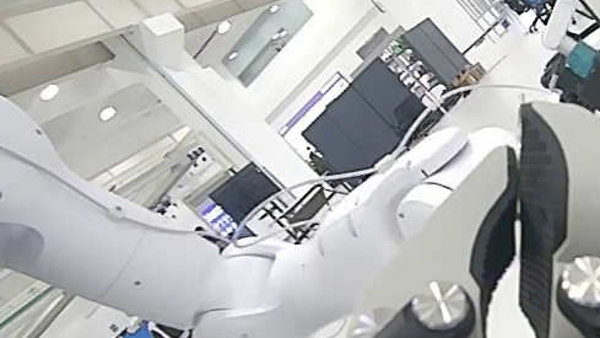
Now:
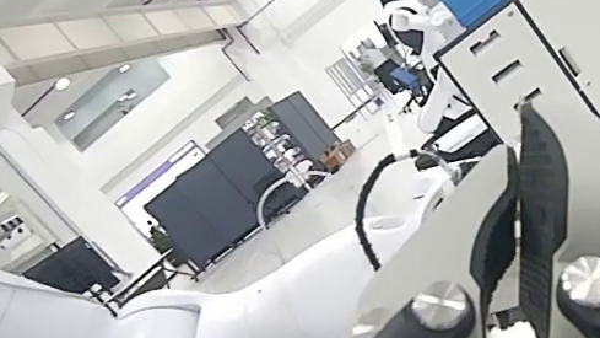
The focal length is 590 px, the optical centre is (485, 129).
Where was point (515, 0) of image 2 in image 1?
out of view
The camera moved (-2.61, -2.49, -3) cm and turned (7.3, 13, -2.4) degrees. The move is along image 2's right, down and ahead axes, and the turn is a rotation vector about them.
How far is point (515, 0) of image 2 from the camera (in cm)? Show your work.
Match in image 1: out of view, so can't triangulate
Estimated depth ~ 177.2 cm
